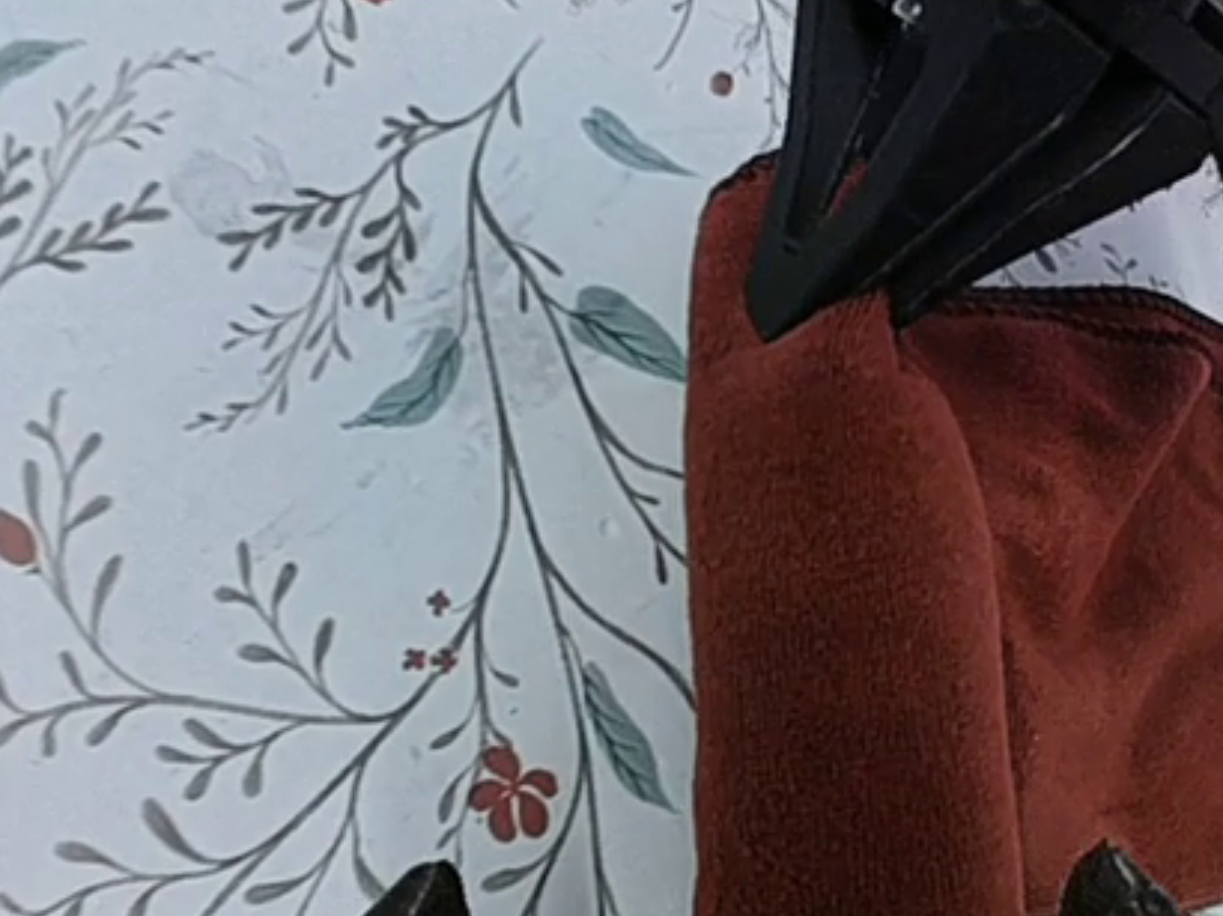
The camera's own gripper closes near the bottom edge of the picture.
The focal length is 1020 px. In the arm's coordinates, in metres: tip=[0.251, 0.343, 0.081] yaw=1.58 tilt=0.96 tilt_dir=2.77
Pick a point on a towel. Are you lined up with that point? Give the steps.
Towel: at (976, 529)
Going straight down, the gripper lands at: (563, 875)
Error right in the image ≈ 0.050 m
Error up in the image ≈ 0.053 m
Image right, in the arm's axes = (cos(yaw), sin(yaw)) = (cos(1.58), sin(1.58)) = (-0.009, 1.000)
Image up, in the arm's axes = (-sin(yaw), cos(yaw)) = (-1.000, -0.009)
Move = error right · image right + error up · image up = 0.050 · (-0.009, 1.000) + 0.053 · (-1.000, -0.009) = (-0.053, 0.050) m
Target = tip + move = (0.251, 0.343) + (-0.053, 0.050) = (0.198, 0.393) m
Distance to move = √((-0.053)² + 0.050²) = 0.073 m
Lined up (within 0.02 m)? 0.073 ≥ 0.02, so no
